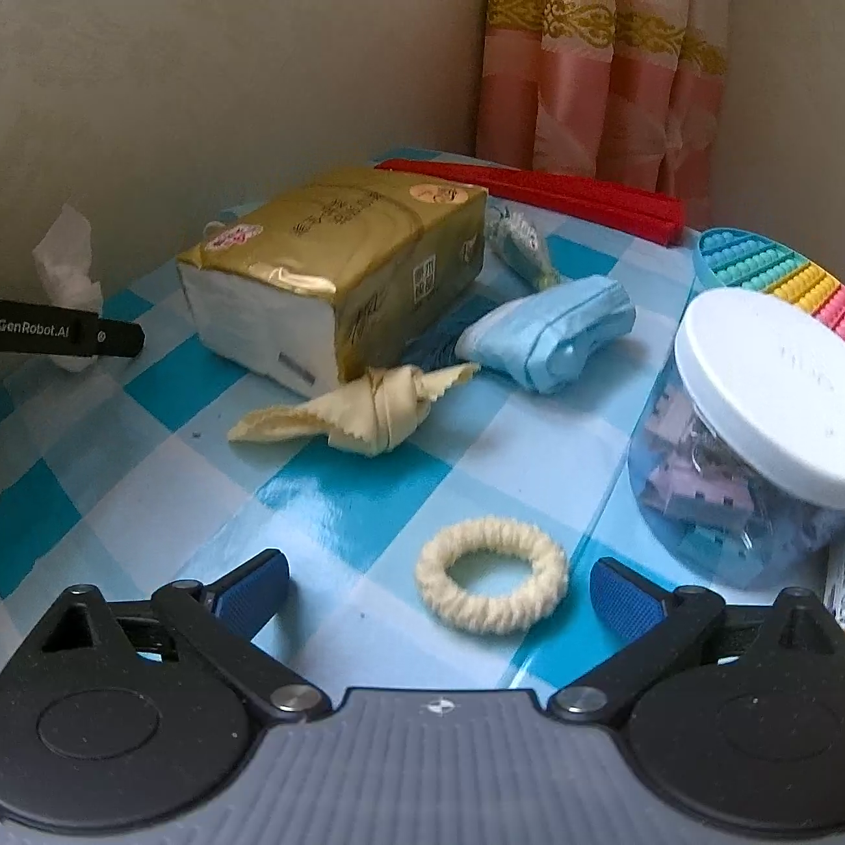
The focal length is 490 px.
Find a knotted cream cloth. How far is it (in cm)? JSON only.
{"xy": [365, 410], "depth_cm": 17.4}
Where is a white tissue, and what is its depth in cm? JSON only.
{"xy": [69, 260], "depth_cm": 19.4}
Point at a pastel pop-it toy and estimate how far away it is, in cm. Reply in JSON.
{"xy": [795, 286], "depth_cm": 30.4}
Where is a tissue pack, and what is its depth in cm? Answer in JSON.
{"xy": [339, 273], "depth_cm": 16.8}
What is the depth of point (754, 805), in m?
0.032
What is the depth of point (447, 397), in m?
0.214
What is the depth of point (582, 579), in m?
0.160
